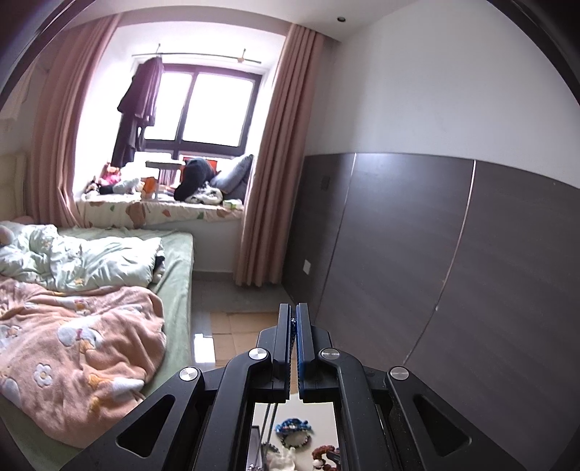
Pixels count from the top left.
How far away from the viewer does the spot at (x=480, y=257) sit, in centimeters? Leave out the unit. 52.8
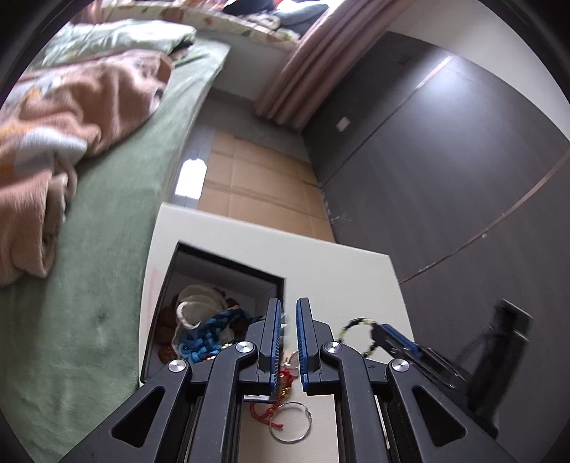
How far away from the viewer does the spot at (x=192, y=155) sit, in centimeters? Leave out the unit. 91.4
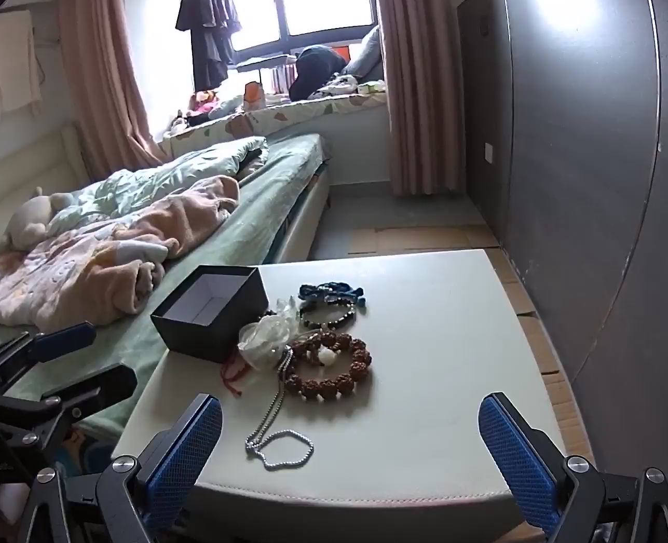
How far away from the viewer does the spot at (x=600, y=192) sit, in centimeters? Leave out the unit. 51.9
